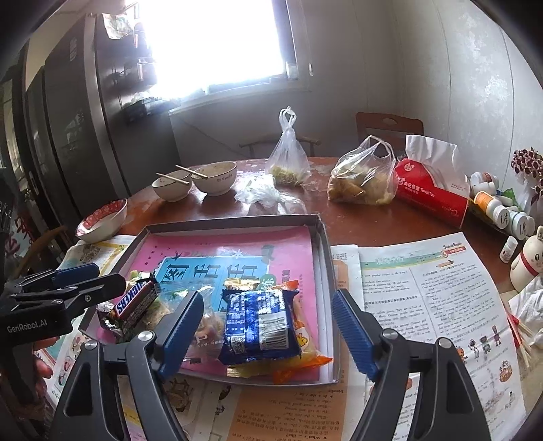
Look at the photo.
Of the point at x=405, y=193 and the point at x=269, y=152, the one sitting further away is the point at x=269, y=152.
Between the point at x=371, y=171 and the point at x=317, y=115, the object deeper in the scene is the point at x=317, y=115.
The point at x=374, y=196 sits 36.2 cm from the camera.
The segment joining the point at x=405, y=193 and the point at x=371, y=171 has a length of 8.8 cm.
The range from the camera to the point at x=196, y=112 is 110.6 cm.
